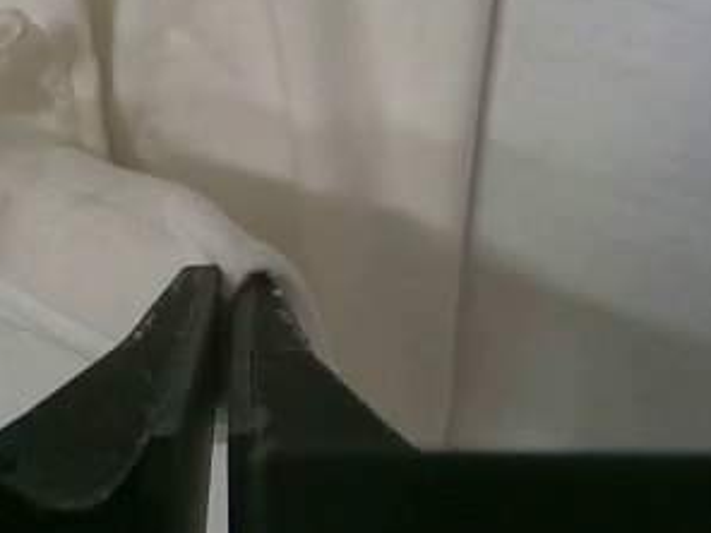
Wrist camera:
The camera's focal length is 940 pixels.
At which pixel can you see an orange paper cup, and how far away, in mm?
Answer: orange paper cup not found
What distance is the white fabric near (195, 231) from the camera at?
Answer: ~183 mm
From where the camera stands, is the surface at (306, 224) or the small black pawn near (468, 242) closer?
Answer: no small black pawn in this image
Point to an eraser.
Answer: not found
